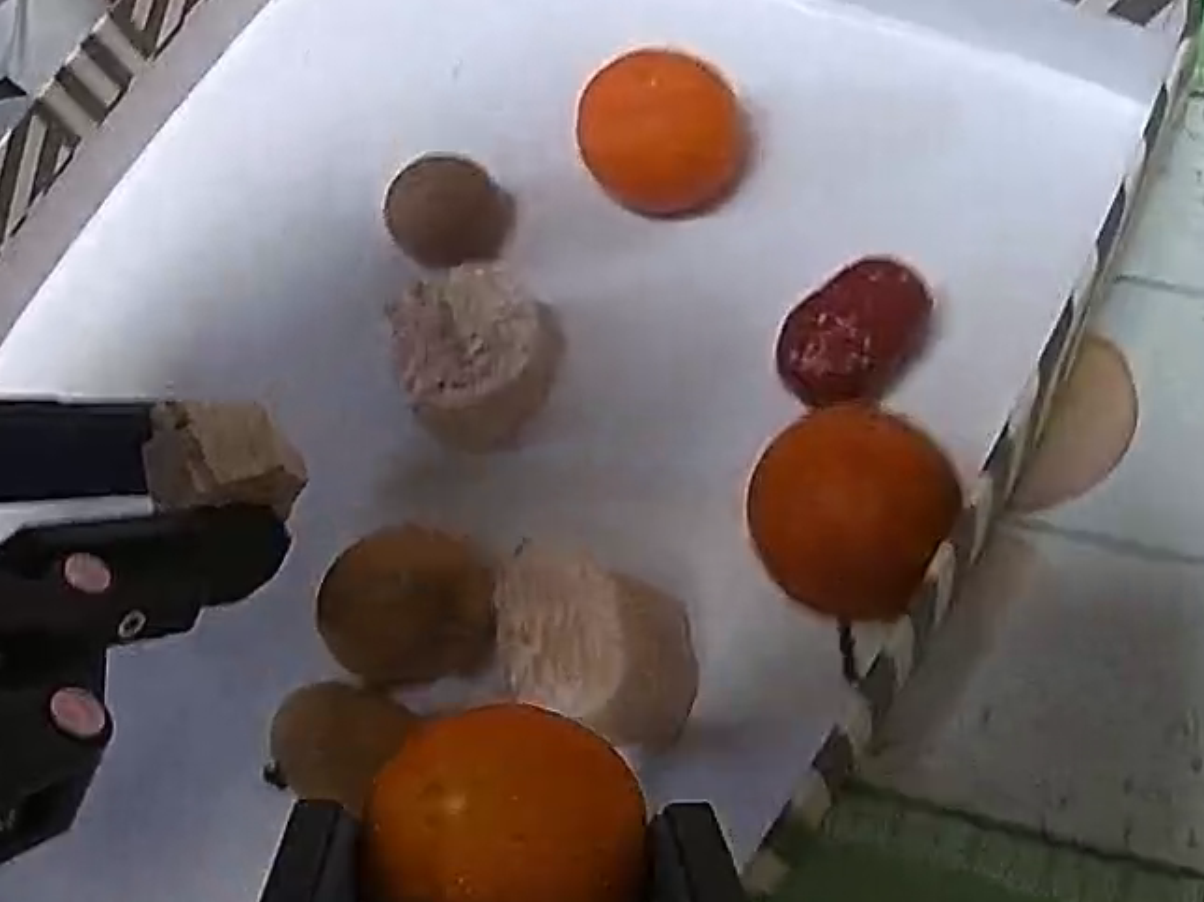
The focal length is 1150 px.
Please say whether the orange fruit at (510, 824) appears left or right of the tray at (954, 66) in the photo.
left
Hey, quick question: would the red date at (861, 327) be too wide for the gripper if the fingers open to 0.79 cm?
Yes.
Toward the tray at (954, 66): must the brown fruit at (406, 606) shift left or right in the frame?
right
Which is it in the photo: is the brown fruit at (406, 606) to the left or to the right of the red date?
left
